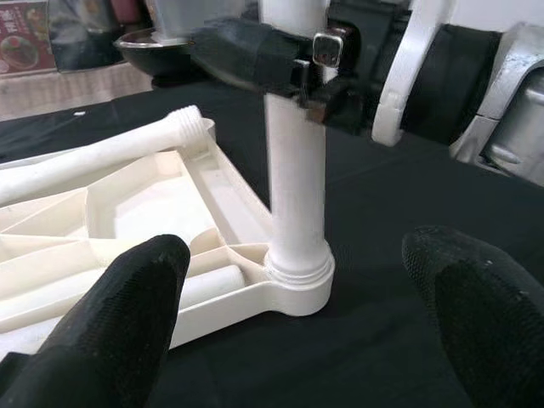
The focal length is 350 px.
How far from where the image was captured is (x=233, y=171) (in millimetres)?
396

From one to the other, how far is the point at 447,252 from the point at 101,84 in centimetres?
117.4

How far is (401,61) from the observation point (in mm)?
132

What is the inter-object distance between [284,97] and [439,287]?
0.349ft

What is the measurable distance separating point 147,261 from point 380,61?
0.368 ft

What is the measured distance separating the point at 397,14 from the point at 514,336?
11.8 cm

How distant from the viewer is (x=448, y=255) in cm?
7.9

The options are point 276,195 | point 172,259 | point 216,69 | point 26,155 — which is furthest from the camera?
point 26,155

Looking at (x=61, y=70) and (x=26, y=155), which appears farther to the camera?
(x=61, y=70)

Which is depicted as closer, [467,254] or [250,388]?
[467,254]

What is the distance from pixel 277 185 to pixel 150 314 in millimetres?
146

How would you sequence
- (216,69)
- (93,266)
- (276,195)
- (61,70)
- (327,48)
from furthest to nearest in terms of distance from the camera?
(61,70), (93,266), (276,195), (216,69), (327,48)

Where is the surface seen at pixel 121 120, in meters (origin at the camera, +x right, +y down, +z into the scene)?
(-0.280, -0.147, 0.633)

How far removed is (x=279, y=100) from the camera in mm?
176

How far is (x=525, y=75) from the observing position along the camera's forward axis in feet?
0.399

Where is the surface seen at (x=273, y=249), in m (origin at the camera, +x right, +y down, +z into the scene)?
(-0.002, 0.033, 0.246)

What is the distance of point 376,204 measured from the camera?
0.381 metres

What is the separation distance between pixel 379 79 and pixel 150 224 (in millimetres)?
287

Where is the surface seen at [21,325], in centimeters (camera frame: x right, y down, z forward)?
(-17.5, 8.5, 24.0)

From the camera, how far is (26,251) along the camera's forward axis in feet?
1.014

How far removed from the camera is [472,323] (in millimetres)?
72

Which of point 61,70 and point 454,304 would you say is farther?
point 61,70

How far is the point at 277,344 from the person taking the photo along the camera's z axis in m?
0.251
